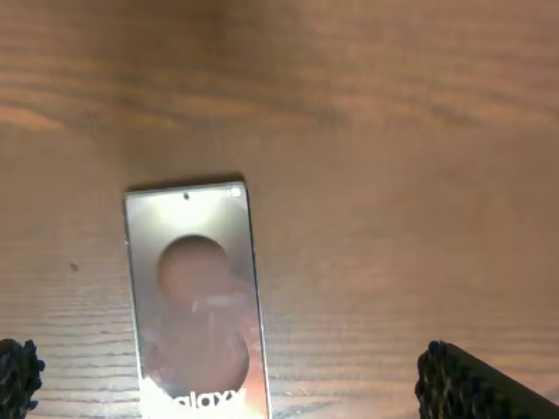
Is the phone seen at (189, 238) rightward of where the gripper currently is? True or false? Answer: false
What forward advance puts the fingertips level with the phone? Give it in cm. Answer: approximately 16.9 centimeters
